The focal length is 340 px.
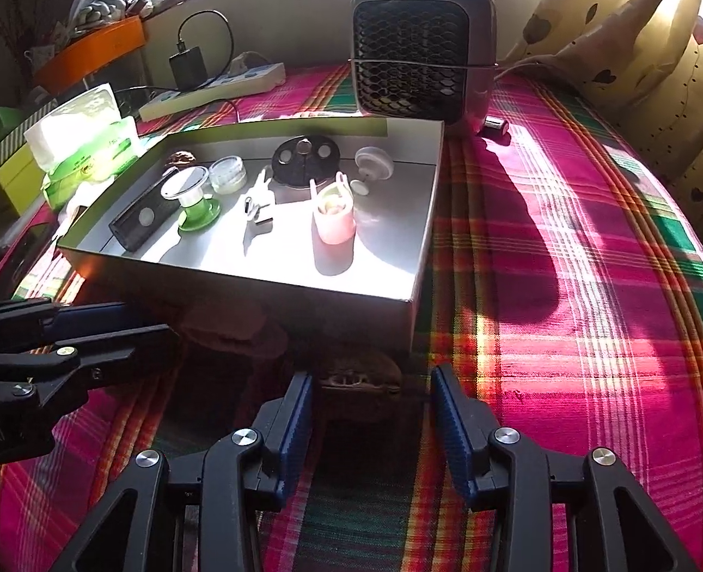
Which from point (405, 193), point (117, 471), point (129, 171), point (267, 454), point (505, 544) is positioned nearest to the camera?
point (505, 544)

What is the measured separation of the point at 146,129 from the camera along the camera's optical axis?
0.41 metres

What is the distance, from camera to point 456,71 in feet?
0.62

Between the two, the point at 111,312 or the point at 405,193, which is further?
the point at 405,193

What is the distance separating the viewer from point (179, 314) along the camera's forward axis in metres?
0.16

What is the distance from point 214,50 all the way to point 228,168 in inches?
19.79

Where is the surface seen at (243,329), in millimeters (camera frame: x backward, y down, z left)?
(-123, 16, 41)

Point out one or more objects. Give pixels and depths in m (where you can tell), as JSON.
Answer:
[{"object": "cloth", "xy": [592, 250], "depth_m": 0.157}, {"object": "green tissue pack", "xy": [86, 146]}, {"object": "grey fan heater", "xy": [423, 48], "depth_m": 0.187}]

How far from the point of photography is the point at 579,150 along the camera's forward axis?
23.1 cm

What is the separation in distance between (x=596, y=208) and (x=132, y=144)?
445mm

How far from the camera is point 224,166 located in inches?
8.65

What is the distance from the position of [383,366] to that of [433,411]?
0.091 feet

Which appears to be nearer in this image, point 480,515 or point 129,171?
point 480,515

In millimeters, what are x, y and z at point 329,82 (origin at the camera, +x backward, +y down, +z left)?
(-387, -271, 33)

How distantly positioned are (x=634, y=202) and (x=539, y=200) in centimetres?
9.2

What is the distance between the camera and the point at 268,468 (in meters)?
0.07

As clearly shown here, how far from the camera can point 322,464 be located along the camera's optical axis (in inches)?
4.31

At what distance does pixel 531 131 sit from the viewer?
0.26 m
